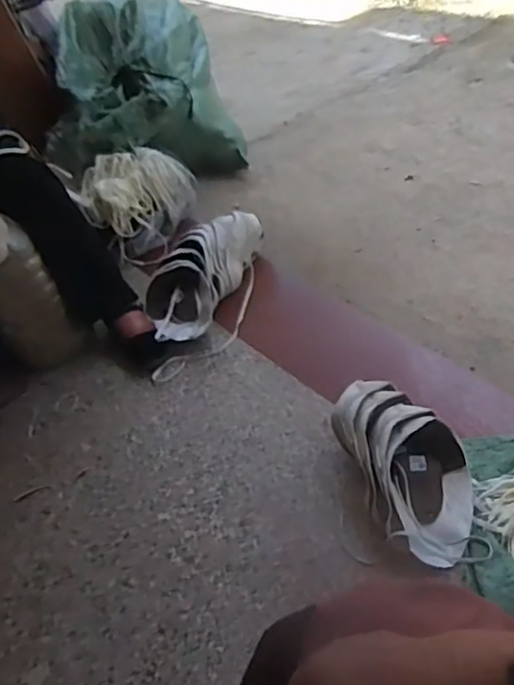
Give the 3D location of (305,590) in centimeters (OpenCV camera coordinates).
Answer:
(7.8, 38.3, 93.7)

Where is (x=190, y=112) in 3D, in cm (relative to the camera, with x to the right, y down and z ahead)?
(-18.4, -68.5, 190.6)

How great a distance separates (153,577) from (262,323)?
0.597 m

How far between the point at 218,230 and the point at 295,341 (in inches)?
13.68

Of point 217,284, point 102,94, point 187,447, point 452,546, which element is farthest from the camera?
point 102,94

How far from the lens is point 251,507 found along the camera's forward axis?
1078 mm

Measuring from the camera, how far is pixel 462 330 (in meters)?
1.253

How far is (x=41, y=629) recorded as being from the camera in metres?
1.055

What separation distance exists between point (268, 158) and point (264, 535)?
1.334 metres

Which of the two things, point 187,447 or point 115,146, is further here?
point 115,146

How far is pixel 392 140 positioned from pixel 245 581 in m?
1.547

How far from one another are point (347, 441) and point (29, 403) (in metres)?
0.774

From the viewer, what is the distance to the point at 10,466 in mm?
1337

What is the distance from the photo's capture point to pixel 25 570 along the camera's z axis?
44.70 inches

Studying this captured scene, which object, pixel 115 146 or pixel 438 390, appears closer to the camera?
pixel 438 390

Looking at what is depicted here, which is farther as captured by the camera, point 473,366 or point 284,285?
point 284,285

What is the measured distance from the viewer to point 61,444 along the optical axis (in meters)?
1.330

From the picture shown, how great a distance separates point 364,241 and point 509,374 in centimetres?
56.6

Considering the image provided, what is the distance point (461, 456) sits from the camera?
3.140 ft

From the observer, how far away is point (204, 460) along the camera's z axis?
1174mm

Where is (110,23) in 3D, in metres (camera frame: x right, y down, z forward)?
(-0.454, -1.033, 2.123)

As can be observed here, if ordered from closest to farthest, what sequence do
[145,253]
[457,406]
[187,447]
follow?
1. [457,406]
2. [187,447]
3. [145,253]

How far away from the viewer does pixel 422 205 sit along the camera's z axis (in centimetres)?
162.7
